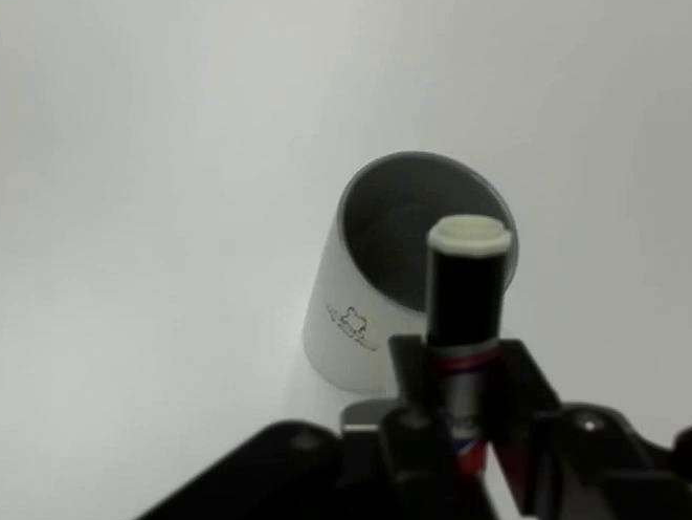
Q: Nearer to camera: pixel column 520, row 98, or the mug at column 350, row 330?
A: I'd say the mug at column 350, row 330.
